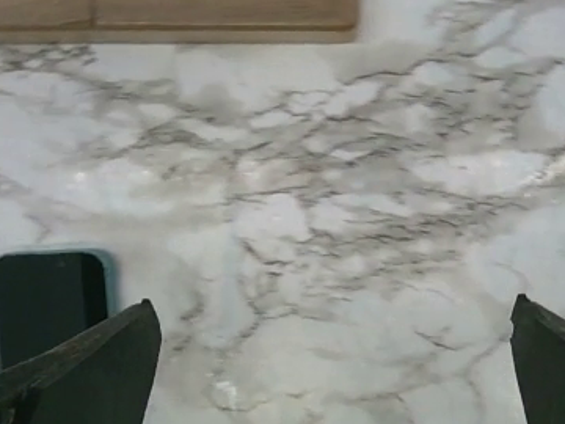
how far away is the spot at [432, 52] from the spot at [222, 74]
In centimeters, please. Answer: 12.2 centimeters
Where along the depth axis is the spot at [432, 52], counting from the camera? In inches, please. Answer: 13.7 inches
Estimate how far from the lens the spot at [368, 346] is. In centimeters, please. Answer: 35.1 centimeters
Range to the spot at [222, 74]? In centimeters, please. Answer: 36.7 centimeters
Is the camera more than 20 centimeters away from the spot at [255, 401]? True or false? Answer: true
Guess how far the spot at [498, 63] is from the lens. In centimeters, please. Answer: 34.1 centimeters
